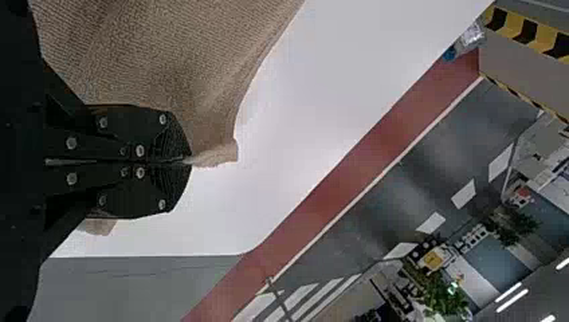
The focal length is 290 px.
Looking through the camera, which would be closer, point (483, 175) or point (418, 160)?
point (418, 160)

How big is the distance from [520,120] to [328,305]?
15.974 feet

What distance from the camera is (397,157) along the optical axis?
112.00 inches

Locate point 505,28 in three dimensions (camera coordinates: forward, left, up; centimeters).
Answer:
(175.2, -131.3, 79.6)

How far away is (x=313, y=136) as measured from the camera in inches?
14.07

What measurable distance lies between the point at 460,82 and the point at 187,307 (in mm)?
2902

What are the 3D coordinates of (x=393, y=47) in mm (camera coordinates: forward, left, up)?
(329, -119, 127)

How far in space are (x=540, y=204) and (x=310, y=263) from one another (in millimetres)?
12406

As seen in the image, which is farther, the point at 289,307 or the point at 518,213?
the point at 518,213

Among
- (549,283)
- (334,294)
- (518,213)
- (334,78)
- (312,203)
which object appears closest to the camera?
(334,78)

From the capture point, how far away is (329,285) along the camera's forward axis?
195.32 inches

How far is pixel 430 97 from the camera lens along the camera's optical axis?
2.367 meters

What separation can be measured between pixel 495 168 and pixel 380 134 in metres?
5.271

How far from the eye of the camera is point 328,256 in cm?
381.5

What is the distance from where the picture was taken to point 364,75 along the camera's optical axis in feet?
1.092

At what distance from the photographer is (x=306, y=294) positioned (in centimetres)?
452.5

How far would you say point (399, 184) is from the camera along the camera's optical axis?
11.205 ft

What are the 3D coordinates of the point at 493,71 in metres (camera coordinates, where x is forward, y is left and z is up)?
(2.241, -1.586, 0.684)

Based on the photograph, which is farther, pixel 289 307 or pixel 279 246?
pixel 289 307

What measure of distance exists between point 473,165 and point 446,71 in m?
3.303

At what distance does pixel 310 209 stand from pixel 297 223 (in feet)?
0.606

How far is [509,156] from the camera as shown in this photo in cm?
599.5

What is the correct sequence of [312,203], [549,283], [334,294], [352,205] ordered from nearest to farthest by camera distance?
[312,203] → [352,205] → [334,294] → [549,283]
